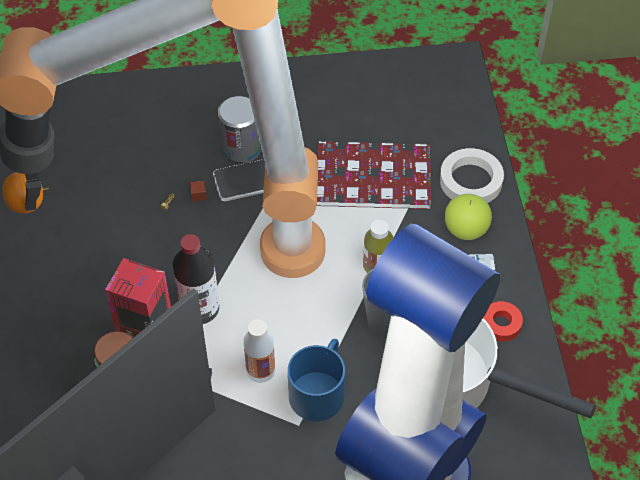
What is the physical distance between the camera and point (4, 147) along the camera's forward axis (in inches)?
76.19

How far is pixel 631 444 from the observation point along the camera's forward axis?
2913 mm

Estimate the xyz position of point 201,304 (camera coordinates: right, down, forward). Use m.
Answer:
(-0.195, 0.106, 2.068)

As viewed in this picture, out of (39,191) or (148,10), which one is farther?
(39,191)

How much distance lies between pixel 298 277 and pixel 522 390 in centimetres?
45.0

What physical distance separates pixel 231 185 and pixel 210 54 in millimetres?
1423

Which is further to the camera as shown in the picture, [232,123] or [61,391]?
[232,123]

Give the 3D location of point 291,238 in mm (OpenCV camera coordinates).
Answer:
(-48, -3, 2112)

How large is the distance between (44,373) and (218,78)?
27.49 inches

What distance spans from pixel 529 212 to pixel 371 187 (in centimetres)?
112.5

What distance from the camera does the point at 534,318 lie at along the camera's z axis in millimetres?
2125

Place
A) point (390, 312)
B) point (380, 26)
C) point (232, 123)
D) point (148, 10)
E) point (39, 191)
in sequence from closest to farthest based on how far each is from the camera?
point (390, 312), point (148, 10), point (39, 191), point (232, 123), point (380, 26)

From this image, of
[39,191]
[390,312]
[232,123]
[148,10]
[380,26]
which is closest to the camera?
[390,312]

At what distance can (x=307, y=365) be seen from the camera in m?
2.036

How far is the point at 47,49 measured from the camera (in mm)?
1775

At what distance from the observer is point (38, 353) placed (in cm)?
208.7

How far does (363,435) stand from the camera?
1.459 meters

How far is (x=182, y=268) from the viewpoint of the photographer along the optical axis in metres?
2.002

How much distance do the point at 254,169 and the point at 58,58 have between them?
1.963 ft

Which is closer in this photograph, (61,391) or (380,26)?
(61,391)

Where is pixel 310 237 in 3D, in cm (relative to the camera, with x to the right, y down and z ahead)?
(-1.6, -0.4, 214.9)

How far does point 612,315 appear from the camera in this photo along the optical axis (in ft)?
10.219

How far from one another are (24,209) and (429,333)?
0.912 meters
